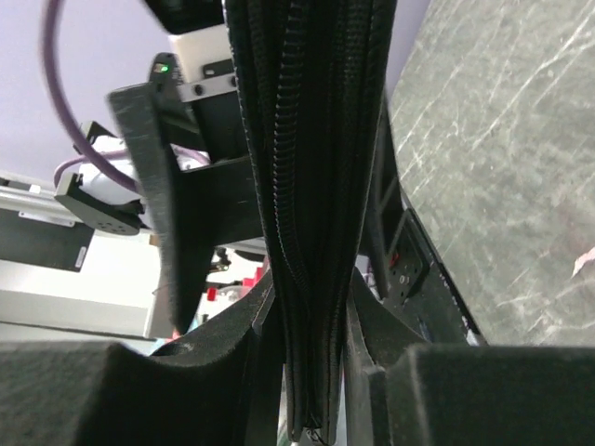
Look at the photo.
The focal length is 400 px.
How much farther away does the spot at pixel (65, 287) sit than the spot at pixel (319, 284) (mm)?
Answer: 3416 mm
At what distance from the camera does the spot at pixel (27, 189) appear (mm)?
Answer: 863 mm
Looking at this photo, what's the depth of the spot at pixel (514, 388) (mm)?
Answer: 30 mm
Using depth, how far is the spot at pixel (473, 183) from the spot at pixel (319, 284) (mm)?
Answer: 374 mm
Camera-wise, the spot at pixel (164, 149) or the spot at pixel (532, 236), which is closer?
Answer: The spot at pixel (164, 149)
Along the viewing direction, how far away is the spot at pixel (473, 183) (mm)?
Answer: 419 mm
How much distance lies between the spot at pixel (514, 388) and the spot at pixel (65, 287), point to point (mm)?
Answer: 4023 mm
